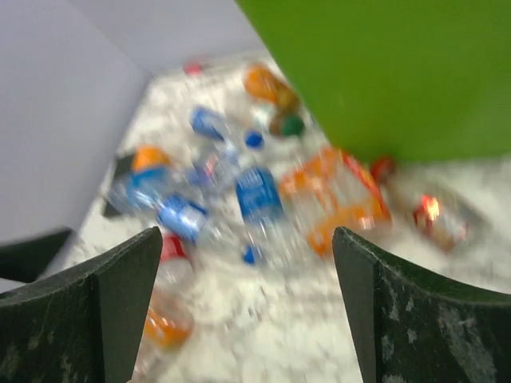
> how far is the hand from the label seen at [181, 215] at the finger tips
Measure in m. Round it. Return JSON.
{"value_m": 0.35}
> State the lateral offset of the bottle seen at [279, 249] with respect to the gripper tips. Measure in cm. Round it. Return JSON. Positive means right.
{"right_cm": 4}
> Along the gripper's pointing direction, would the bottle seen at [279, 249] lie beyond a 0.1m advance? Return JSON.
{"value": true}
